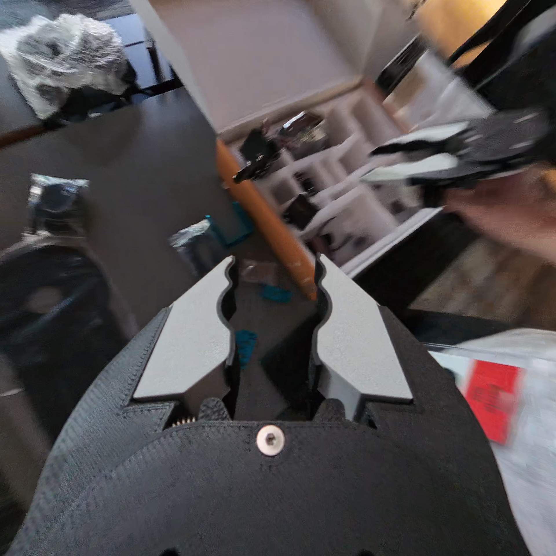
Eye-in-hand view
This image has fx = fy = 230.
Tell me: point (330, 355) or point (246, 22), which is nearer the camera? point (330, 355)
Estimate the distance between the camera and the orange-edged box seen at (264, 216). 0.352 m
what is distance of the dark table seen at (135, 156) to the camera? 0.393 m
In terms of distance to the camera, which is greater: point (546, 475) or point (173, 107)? point (173, 107)
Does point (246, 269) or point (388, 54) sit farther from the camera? point (388, 54)
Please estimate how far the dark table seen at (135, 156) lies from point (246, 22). 0.294 m
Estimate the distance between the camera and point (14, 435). 0.288 m
